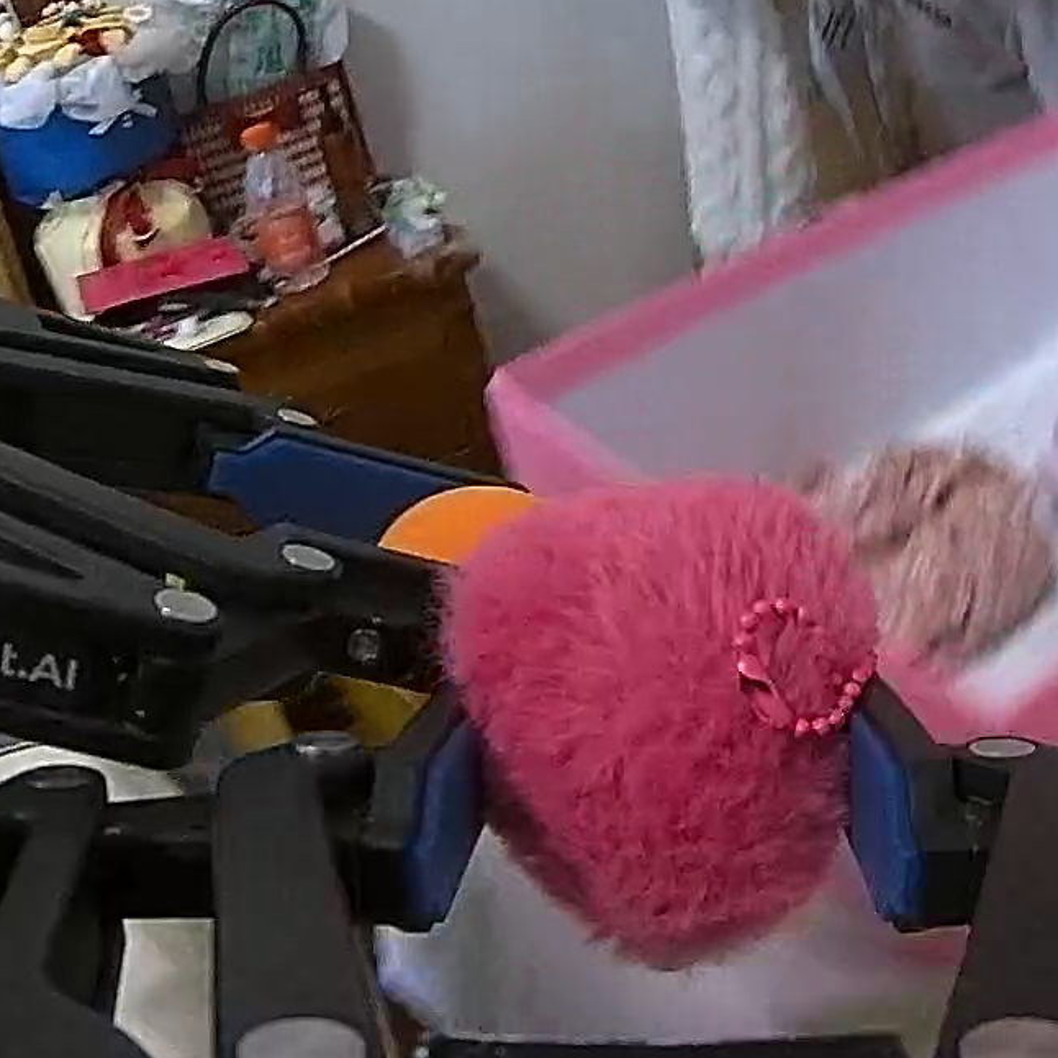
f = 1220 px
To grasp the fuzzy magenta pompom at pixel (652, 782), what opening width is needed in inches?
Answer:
1.6 inches
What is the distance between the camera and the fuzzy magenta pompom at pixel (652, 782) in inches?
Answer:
4.6 inches
